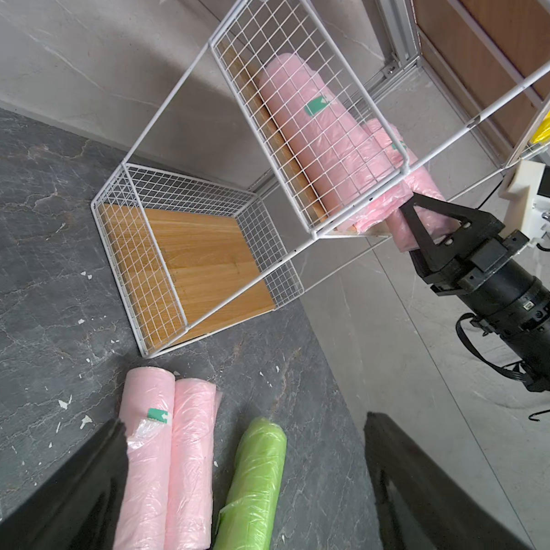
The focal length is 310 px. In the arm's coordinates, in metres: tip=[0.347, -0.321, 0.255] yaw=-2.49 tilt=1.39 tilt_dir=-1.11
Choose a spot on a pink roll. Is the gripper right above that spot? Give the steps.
Pink roll: at (149, 386)
Going straight down, the gripper lands at: (1, 542)
Offset right in the image ≈ 0.058 m
Offset up in the image ≈ 0.107 m
Image right, in the arm's axes = (cos(yaw), sin(yaw)) = (cos(-2.49), sin(-2.49)) = (-0.795, -0.606)
Image up, in the arm's axes = (-sin(yaw), cos(yaw)) = (0.606, -0.795)
Move = offset right * image right + offset up * image up = 0.058 * (-0.795, -0.606) + 0.107 * (0.606, -0.795) = (0.019, -0.120) m
Goal = tip + move = (0.347, -0.321) + (0.019, -0.120) = (0.366, -0.441) m
Length of the move = sqrt(0.019^2 + (-0.120)^2) = 0.121 m
Lined up (within 0.02 m)? 0.121 >= 0.02, so no
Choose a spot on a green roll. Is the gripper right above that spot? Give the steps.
Green roll: at (247, 514)
Going straight down, the gripper lands at: (1, 542)
Offset right in the image ≈ 0.194 m
Offset up in the image ≈ 0.033 m
Image right, in the arm's axes = (cos(yaw), sin(yaw)) = (cos(-2.49), sin(-2.49)) = (-0.795, -0.606)
Image up, in the arm's axes = (-sin(yaw), cos(yaw)) = (0.606, -0.795)
Move = offset right * image right + offset up * image up = 0.194 * (-0.795, -0.606) + 0.033 * (0.606, -0.795) = (-0.134, -0.144) m
Goal = tip + move = (0.347, -0.321) + (-0.134, -0.144) = (0.213, -0.465) m
Length of the move = sqrt((-0.134)^2 + (-0.144)^2) = 0.197 m
Lined up (within 0.02 m)? 0.197 >= 0.02, so no
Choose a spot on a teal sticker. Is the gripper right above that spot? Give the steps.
Teal sticker: at (317, 104)
Going straight down, the gripper lands at: (1, 542)
Offset right in the image ≈ 0.022 m
Offset up in the image ≈ 0.220 m
Image right, in the arm's axes = (cos(yaw), sin(yaw)) = (cos(-2.49), sin(-2.49)) = (-0.795, -0.606)
Image up, in the arm's axes = (-sin(yaw), cos(yaw)) = (0.606, -0.795)
Move = offset right * image right + offset up * image up = 0.022 * (-0.795, -0.606) + 0.220 * (0.606, -0.795) = (0.116, -0.188) m
Goal = tip + move = (0.347, -0.321) + (0.116, -0.188) = (0.463, -0.509) m
Length of the move = sqrt(0.116^2 + (-0.188)^2) = 0.221 m
Lined up (within 0.02 m)? 0.221 >= 0.02, so no
